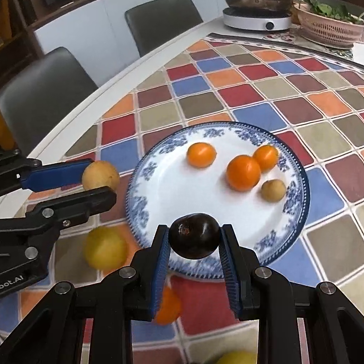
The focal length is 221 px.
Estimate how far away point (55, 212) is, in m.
0.104
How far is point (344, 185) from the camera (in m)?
0.235
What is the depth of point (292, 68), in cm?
42.0
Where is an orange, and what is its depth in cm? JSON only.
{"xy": [168, 306], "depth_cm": 15.8}
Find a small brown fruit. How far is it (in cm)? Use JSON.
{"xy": [273, 191], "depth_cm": 22.5}
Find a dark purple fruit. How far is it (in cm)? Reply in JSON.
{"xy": [194, 236], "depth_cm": 10.3}
